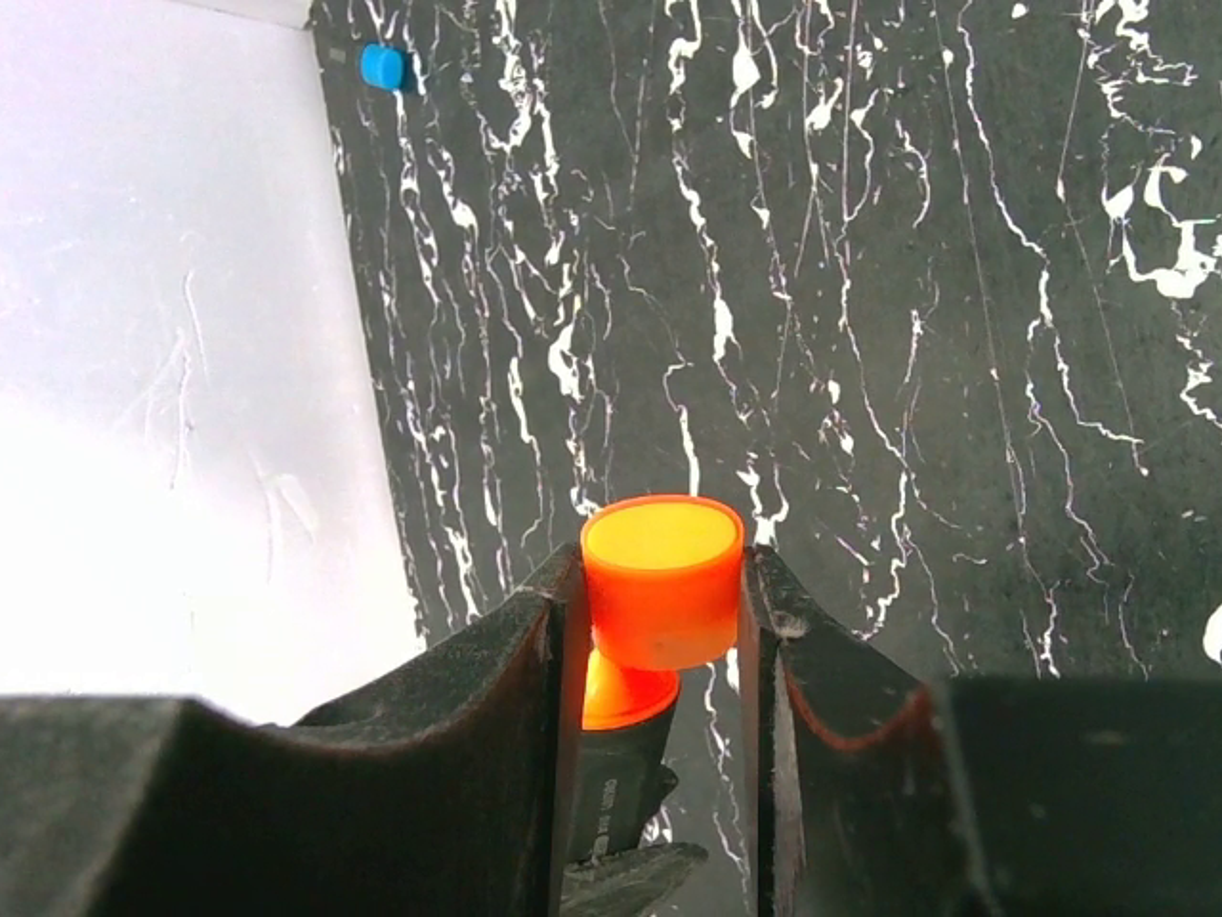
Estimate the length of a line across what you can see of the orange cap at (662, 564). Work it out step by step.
Real size ≈ 3.2 cm
Opposite edges: (662, 495), (662, 669)
Apparent size = 669 − 495 = 174 px
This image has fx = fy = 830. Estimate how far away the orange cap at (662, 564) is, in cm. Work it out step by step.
Depth = focal length × real size ÷ apparent size = 830 × 3.2 ÷ 174 = 15.3 cm
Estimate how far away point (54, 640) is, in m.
0.522
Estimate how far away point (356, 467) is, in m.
0.660
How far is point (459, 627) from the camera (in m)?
0.598
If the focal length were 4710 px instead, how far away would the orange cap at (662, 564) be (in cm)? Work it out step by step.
Depth = focal length × real size ÷ apparent size = 4710 × 3.2 ÷ 174 = 86.6 cm
